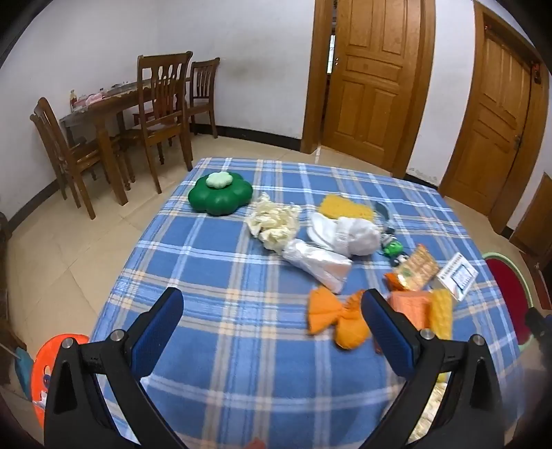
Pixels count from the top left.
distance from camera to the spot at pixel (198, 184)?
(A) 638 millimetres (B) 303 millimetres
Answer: B
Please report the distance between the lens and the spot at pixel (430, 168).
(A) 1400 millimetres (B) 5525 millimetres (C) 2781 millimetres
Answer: A
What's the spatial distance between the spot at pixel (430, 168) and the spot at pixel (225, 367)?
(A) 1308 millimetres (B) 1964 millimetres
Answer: B
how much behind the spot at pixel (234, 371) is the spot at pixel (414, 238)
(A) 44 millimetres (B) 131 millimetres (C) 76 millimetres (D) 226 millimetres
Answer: B
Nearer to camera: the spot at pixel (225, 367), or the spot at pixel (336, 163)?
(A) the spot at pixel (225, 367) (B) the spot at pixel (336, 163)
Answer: A
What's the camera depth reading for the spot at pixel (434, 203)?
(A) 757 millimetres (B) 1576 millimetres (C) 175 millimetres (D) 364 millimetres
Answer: D
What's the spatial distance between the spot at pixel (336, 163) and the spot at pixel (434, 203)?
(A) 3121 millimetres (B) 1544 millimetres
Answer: B
